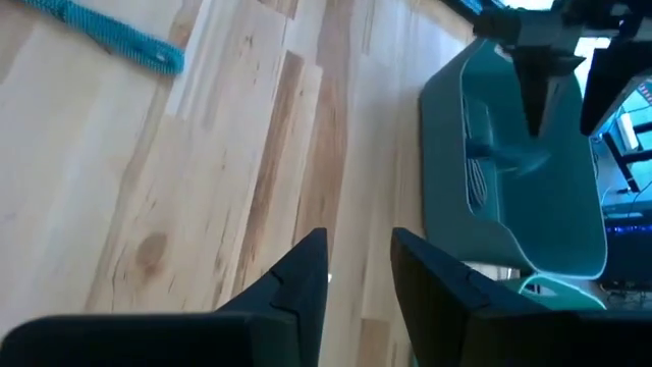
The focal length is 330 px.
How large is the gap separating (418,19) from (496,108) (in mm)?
174

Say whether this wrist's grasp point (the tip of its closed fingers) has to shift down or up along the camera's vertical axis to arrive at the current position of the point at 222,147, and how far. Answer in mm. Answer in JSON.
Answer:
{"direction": "up", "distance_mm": 50}

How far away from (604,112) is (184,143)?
0.354m

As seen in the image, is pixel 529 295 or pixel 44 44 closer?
pixel 44 44

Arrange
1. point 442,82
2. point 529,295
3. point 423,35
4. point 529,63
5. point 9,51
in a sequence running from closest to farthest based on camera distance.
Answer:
point 9,51, point 529,63, point 529,295, point 442,82, point 423,35

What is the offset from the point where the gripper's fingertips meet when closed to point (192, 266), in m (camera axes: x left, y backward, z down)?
(0.120, -0.148, 0.047)

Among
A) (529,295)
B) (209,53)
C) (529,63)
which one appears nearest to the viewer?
(529,63)

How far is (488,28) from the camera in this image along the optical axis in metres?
0.242

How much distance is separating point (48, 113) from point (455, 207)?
354 millimetres

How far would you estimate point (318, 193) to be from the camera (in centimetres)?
33.0

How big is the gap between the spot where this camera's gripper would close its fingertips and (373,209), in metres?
0.255

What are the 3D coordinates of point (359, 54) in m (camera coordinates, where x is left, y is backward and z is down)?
(-0.032, -0.396, -0.155)

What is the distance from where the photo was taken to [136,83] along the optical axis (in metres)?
0.262

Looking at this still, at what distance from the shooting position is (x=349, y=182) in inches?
13.91

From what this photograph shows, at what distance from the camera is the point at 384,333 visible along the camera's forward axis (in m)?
0.339

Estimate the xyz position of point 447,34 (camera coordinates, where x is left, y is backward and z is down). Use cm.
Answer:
(-17.6, -49.9, -22.7)

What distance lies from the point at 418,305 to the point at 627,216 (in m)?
3.035

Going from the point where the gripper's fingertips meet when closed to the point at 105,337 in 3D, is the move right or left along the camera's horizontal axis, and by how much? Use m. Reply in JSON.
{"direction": "left", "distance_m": 0.034}

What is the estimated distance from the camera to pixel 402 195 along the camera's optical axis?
1.279 feet

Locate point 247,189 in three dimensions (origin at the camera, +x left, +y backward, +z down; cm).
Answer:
(7.6, -29.3, 0.5)

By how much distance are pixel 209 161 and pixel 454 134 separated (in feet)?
0.835

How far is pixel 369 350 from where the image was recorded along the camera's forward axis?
0.326 m

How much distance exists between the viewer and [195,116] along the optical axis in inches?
11.05

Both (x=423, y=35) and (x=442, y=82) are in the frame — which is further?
(x=423, y=35)

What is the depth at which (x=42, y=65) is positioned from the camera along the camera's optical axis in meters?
0.232

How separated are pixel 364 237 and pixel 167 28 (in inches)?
10.56

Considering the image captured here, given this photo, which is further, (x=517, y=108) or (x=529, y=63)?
(x=517, y=108)
